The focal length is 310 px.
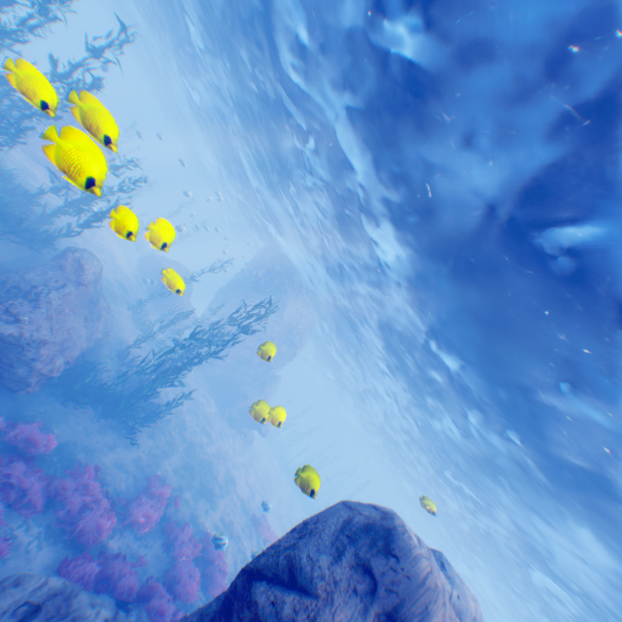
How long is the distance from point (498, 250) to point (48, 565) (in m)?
14.2

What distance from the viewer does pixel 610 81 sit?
16.3 ft

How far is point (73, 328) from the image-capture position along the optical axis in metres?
12.4

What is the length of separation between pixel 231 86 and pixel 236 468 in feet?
82.2

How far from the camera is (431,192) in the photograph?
960cm

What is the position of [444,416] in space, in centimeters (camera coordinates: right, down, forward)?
(784, 618, 1823)

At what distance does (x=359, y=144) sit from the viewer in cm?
1138

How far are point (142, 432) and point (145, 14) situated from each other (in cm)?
3521

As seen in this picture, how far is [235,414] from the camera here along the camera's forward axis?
2755 cm

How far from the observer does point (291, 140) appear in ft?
52.6

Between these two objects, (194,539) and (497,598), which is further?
(497,598)

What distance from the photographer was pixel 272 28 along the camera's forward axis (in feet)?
39.8

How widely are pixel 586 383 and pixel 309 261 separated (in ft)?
63.1

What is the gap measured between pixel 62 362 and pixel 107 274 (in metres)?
11.1

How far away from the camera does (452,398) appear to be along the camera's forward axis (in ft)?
52.8

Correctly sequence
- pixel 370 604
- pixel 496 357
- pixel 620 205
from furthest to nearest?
pixel 496 357 → pixel 620 205 → pixel 370 604

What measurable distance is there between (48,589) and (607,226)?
12.1 meters

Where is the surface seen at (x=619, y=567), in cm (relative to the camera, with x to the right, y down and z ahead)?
(1150, 954, 1159)

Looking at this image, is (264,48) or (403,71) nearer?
(403,71)

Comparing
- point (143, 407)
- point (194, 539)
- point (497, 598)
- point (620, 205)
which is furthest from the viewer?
point (497, 598)

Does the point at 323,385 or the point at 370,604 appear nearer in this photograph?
the point at 370,604

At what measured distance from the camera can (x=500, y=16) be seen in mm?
5738

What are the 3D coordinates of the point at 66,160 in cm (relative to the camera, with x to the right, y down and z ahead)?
(-284, -174, 361)
